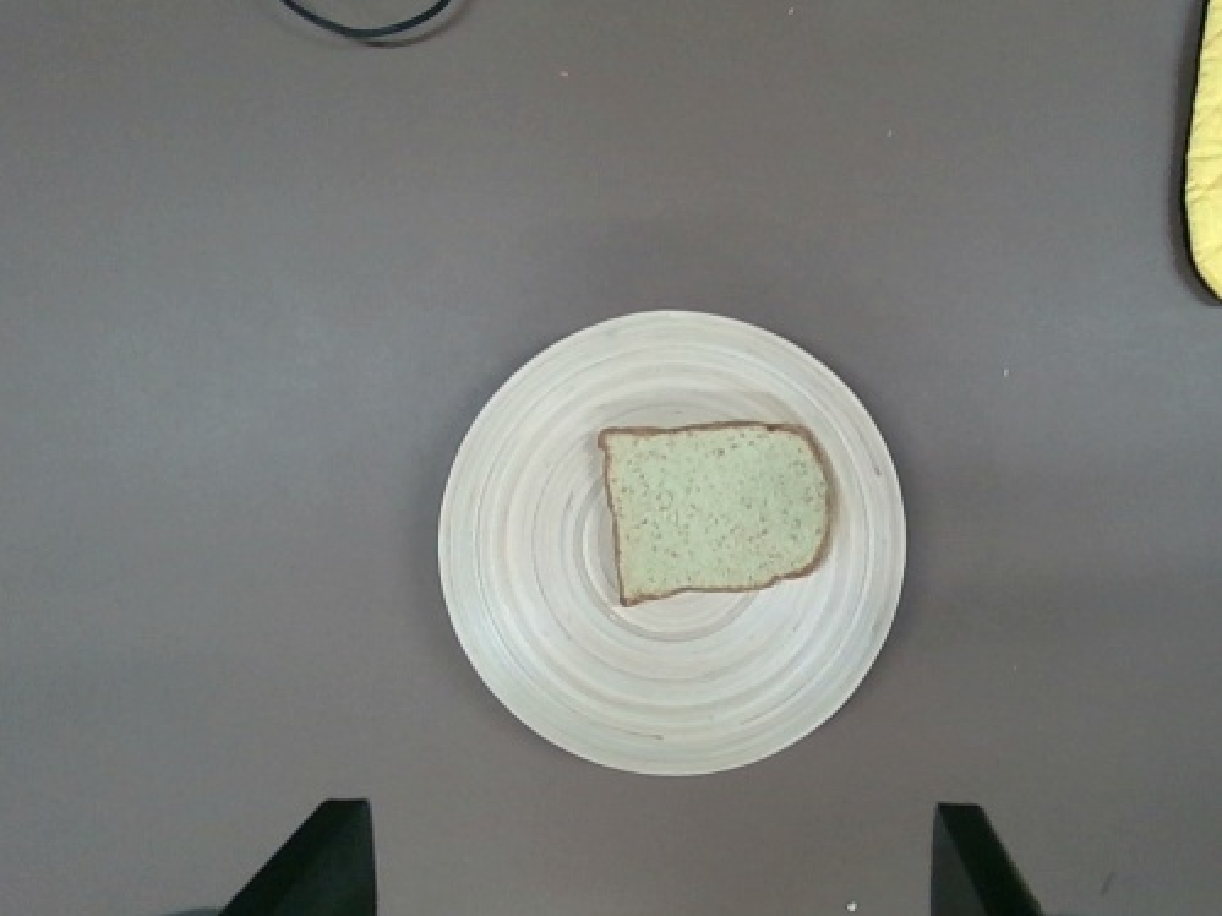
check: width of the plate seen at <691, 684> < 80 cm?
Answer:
Yes.
